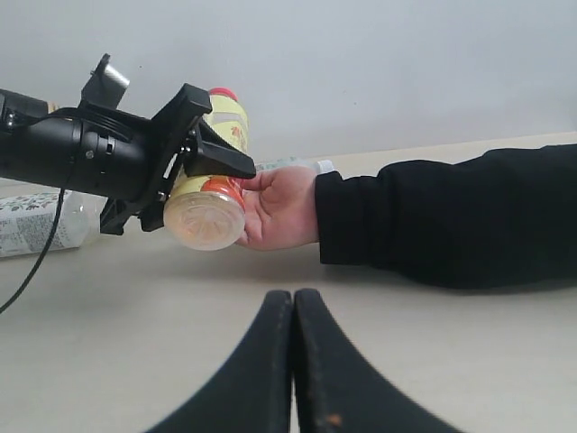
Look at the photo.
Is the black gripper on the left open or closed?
It is closed around something.
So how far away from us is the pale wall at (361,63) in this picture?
The pale wall at (361,63) sits about 24.8 inches away.
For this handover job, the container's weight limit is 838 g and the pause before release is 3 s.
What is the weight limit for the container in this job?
838 g
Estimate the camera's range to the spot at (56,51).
It's 25.1 inches away.
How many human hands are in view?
There is one human hand in view.
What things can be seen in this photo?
There is a black robot gripper, a yellow and red container, a person's hand in a black sleeve, some white objects lying behind, a pale table and a wall.
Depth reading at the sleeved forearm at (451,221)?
The depth is 14.2 inches.
